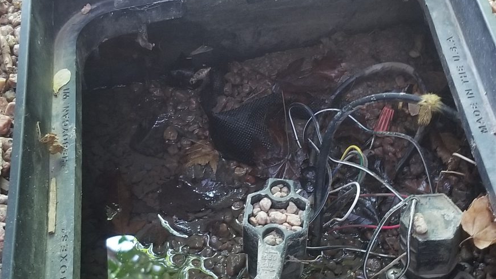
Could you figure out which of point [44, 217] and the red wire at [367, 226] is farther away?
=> the red wire at [367, 226]
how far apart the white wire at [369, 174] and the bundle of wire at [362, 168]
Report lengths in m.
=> approx. 0.017 m
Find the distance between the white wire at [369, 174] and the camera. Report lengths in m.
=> approx. 0.703 m
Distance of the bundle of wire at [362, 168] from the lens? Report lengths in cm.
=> approx. 68.8 cm
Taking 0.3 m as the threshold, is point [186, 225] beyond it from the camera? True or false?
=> true
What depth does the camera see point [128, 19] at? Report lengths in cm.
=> approx. 68.7 cm
